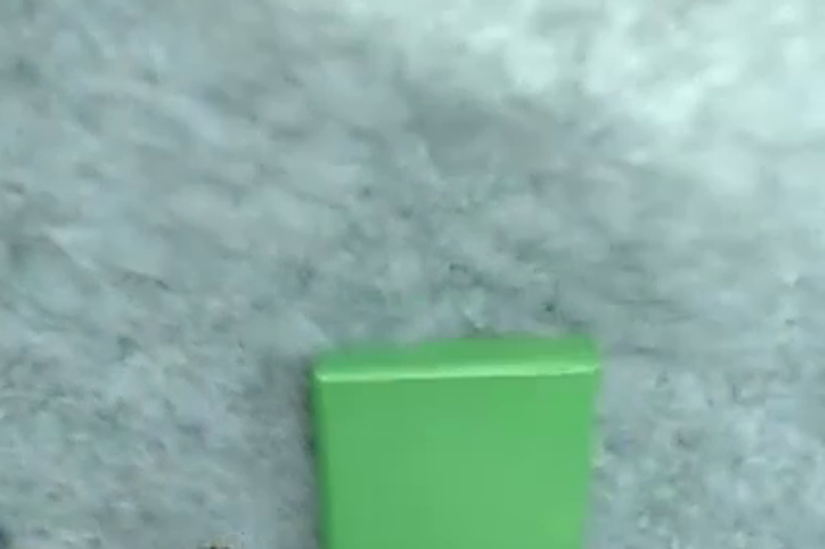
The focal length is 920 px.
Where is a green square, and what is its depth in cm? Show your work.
Location: (453, 445)
Endpoints: (317, 469), (590, 461)
Span in the image = √((590 - 317)² + (469 - 461)²) = 273 px
True span ≈ 3.5 cm
Depth = focal length · true span / span in the image = 920 · 3.5 / 273 = 11.8 cm
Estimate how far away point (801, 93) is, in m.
0.105
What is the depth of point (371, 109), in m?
0.108
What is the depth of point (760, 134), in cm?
10.7
